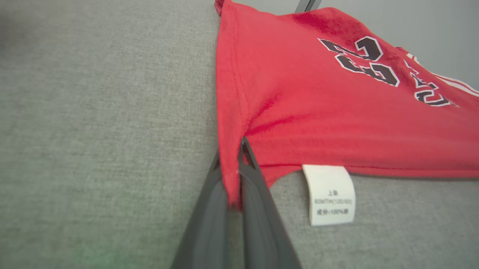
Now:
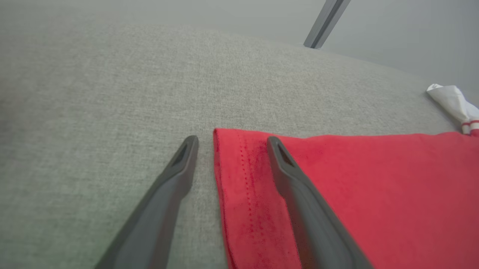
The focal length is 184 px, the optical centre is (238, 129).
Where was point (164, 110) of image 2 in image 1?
[148, 36]
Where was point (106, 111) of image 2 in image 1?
[102, 33]
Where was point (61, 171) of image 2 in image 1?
[67, 60]
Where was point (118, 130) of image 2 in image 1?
[111, 43]
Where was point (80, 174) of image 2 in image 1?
[82, 63]
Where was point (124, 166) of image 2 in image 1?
[115, 62]
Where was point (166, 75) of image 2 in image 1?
[152, 17]
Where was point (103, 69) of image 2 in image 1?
[100, 10]
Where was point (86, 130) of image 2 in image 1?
[86, 42]
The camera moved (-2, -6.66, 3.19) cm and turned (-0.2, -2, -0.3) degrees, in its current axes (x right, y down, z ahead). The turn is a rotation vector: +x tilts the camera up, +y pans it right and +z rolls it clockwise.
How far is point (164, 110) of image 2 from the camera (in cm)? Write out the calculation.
Match in image 1: (148, 36)
Lens distortion: small
Without the rotation = (148, 36) rotated by (0.2, 2, 0.3) degrees = (156, 36)
Shift in y = 36 − 110 = -74 px
Pixels from centre = 36 − 129 = -93 px
Depth = (focal length × move down − pixels from centre × move ahead) ÷ shift = (184 × (-6.66) − (-93) × 3.19) ÷ (-74) = (-1225.44 − (-296.67)) ÷ (-74) = -928.77 ÷ (-74) = 12.6 cm
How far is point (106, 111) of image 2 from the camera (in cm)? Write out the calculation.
Match in image 1: (102, 33)
Lens distortion: small
Without the rotation = (102, 33) rotated by (0.2, 2, 0.3) degrees = (112, 34)
Shift in y = 34 − 111 = -77 px
Pixels from centre = 34 − 129 = -95 px
Depth = (focal length × move down − pixels from centre × move ahead) ÷ shift = (184 × (-6.66) − (-95) × 3.19) ÷ (-77) = (-1225.44 − (-303.05)) ÷ (-77) = -922.39 ÷ (-77) = 12.0 cm
